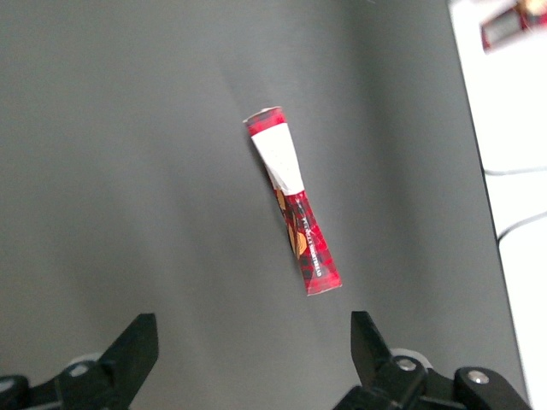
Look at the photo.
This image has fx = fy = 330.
Please identify which of pixel <141, 336> and pixel <138, 42> is nearest the camera.
Pixel <141, 336>.
How far from the camera would you say pixel <483, 61> is? Round it.
17 inches.
How long would a straight line from pixel <497, 19> to pixel <364, 296> be? Round it.
16 inches.
please estimate depth for pixel <497, 19>
Round it.
17 inches.
What's the camera depth reading for pixel <152, 105>? Round it.
18 inches.
